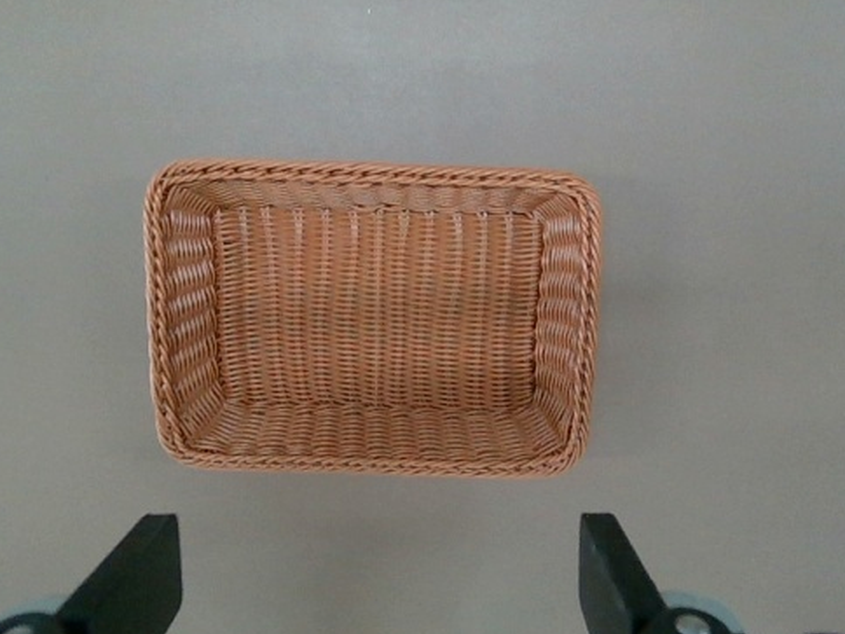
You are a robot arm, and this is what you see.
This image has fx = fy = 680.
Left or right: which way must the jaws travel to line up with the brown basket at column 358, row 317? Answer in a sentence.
Relative to my fingers, the brown basket at column 358, row 317 is on my left.
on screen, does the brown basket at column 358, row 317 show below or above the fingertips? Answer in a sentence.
In the 2D image, the brown basket at column 358, row 317 is above the fingertips.
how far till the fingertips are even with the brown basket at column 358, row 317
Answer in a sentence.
Ignoring sideways offset, the brown basket at column 358, row 317 is ahead of the fingertips along the tool axis by 411 mm.
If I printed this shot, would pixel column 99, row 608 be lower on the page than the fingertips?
Yes.
